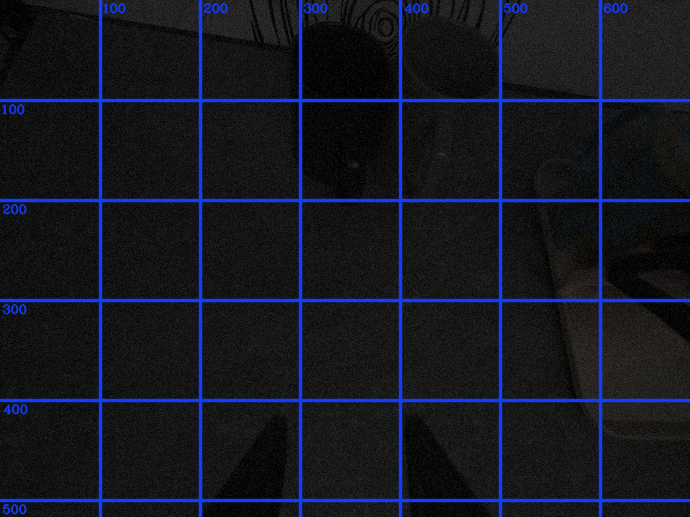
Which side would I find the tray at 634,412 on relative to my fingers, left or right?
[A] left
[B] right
[B]
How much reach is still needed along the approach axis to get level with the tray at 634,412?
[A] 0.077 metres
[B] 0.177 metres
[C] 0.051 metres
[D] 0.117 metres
[D]
